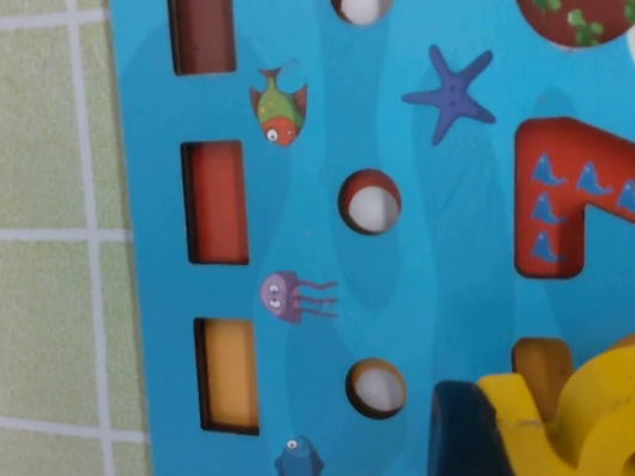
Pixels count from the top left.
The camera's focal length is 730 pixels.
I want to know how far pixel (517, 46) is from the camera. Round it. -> Around 0.12 meters
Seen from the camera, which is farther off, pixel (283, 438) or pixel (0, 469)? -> Pixel (0, 469)
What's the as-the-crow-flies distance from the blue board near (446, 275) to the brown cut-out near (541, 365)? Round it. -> Around 0.02 meters
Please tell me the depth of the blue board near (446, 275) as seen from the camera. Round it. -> Around 0.13 meters
